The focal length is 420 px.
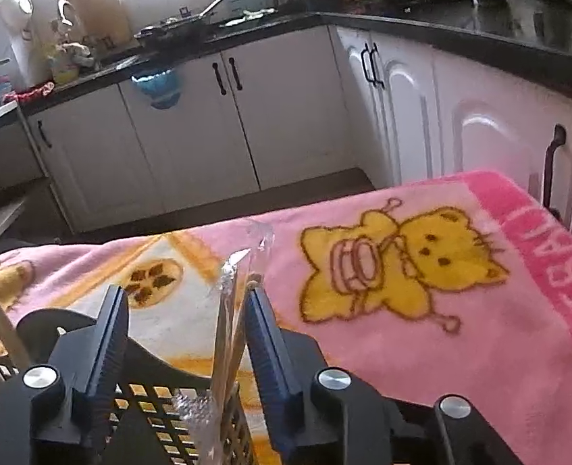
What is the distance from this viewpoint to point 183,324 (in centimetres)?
39.4

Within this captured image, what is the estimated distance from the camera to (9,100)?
4.347 ft

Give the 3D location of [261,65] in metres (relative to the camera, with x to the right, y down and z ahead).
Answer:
(-0.073, -0.606, 1.429)

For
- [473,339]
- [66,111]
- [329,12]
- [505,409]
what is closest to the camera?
[505,409]

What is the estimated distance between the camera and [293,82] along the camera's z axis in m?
1.477

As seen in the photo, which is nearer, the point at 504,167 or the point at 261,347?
the point at 261,347

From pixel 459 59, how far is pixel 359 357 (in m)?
0.512

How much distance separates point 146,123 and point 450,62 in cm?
119.6

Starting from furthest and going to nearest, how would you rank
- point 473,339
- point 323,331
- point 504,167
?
1. point 504,167
2. point 323,331
3. point 473,339

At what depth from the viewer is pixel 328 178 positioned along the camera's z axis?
1.691 m

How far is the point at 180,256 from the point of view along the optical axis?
499 millimetres

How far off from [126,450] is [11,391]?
14.4 centimetres

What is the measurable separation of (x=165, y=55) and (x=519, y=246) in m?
1.380

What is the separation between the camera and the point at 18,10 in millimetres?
1444

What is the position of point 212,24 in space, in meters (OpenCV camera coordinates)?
(-0.281, -0.880, 1.587)

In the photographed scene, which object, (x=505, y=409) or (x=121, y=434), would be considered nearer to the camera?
(x=121, y=434)

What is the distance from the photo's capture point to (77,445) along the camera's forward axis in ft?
0.206

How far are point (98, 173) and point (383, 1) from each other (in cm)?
126.4

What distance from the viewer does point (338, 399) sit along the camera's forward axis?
7.8 cm

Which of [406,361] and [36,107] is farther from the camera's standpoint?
[36,107]

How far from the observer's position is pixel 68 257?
542 millimetres

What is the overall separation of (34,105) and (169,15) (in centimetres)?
82.1

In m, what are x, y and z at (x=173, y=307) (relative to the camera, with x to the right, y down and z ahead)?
(-0.115, 0.079, 0.418)
